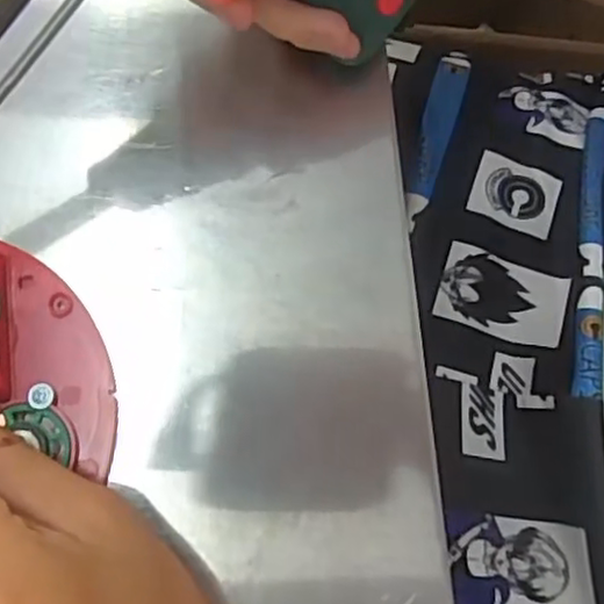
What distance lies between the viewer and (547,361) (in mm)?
394

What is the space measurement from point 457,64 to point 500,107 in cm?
3.8

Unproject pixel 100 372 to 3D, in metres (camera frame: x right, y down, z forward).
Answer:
(-0.067, 0.022, 0.248)

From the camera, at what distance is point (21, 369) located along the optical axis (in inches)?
9.49

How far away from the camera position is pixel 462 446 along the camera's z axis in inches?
15.35

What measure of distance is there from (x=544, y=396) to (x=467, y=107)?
0.547 ft

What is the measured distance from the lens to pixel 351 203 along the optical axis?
38.6 centimetres

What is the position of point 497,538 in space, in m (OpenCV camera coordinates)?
(0.087, 0.104, 0.376)

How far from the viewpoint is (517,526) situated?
37.8 cm

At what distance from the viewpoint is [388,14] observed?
26.7cm

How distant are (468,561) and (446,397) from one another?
2.87 inches

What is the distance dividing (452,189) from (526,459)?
0.462 ft

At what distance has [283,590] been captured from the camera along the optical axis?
11.25 inches

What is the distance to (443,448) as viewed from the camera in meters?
0.387

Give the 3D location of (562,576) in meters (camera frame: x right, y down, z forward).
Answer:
(0.114, 0.118, 0.372)

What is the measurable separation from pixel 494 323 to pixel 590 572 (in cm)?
11.7

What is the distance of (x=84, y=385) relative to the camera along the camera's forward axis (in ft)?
0.804

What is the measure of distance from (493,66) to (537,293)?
16.07 inches
